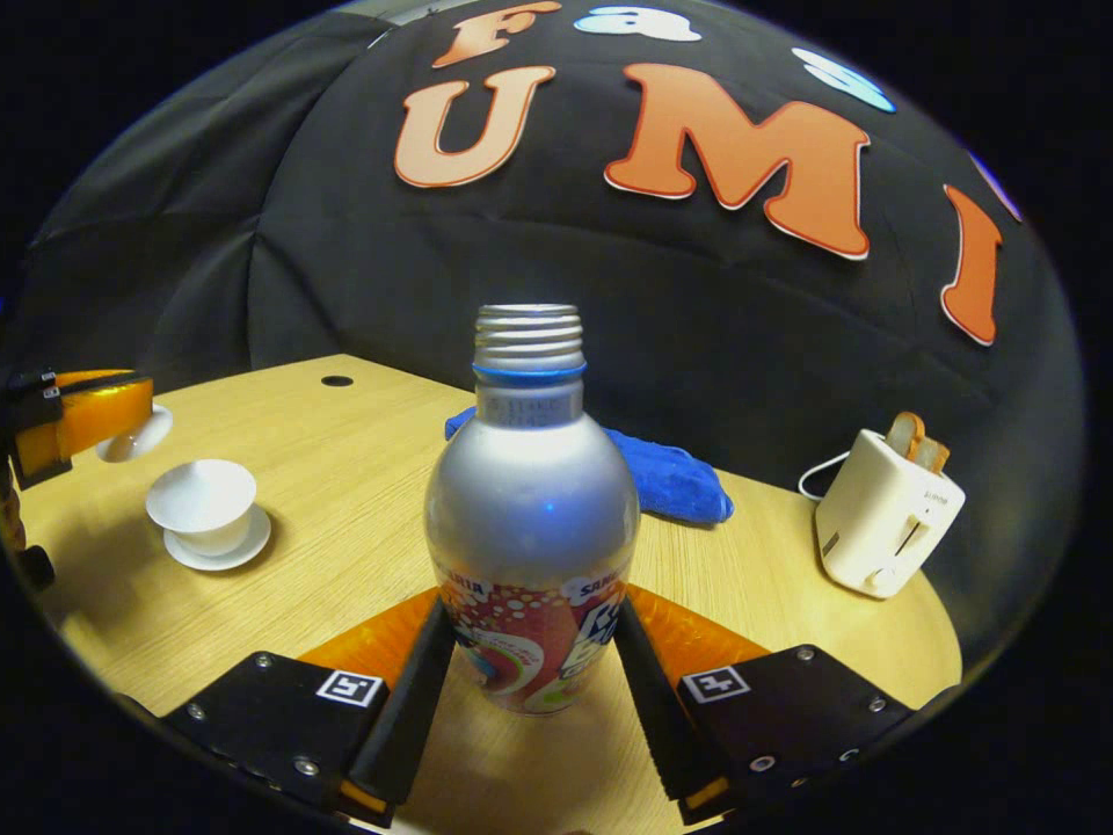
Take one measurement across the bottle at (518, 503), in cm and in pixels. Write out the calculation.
True size ≈ 5.5 cm
Edge pixels: (427, 485), (637, 527)
Size in pixels = √((637 - 427)² + (527 - 485)²) = 214 px
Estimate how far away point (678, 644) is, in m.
0.09
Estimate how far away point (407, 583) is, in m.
0.23
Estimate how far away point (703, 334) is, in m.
0.40
